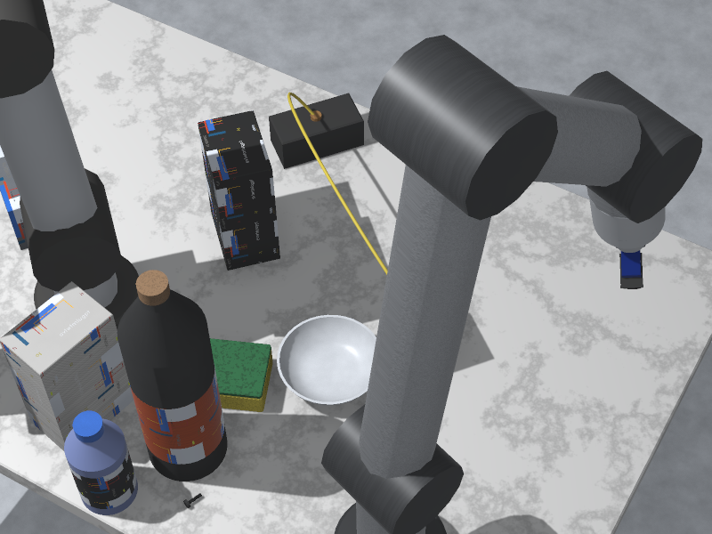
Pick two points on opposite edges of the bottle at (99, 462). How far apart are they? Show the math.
Physical span ≈ 6.0 cm
Edge pixels: (71, 472), (128, 453)
Span in pixels = √((128 − 71)² + (472 − 453)²) = 60 px
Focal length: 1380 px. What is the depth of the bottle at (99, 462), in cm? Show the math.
Depth = focal length × physical span ÷ span in pixels = 1380 × 6.0 ÷ 60 = 138.0 cm
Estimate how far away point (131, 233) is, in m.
1.716
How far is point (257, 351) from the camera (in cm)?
156.7
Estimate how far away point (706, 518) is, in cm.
239.1
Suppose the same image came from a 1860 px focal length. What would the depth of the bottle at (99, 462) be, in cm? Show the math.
Depth = focal length × physical span ÷ span in pixels = 1860 × 6.0 ÷ 60 = 186.0 cm
